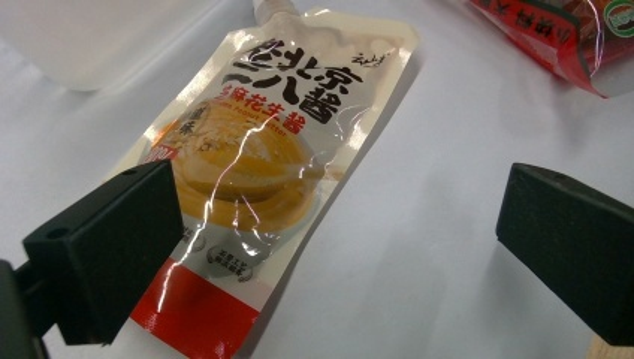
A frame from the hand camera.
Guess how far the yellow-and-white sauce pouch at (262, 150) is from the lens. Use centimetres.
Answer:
Depth: 13 centimetres.
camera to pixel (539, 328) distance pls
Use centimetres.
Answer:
The depth is 10 centimetres.
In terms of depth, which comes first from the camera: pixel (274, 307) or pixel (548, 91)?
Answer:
Pixel (274, 307) is the nearer one.
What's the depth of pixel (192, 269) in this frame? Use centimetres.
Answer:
11 centimetres or so.
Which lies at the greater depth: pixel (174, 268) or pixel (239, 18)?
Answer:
The more distant is pixel (239, 18).
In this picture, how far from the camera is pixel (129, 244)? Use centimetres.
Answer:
It's roughly 7 centimetres from the lens.
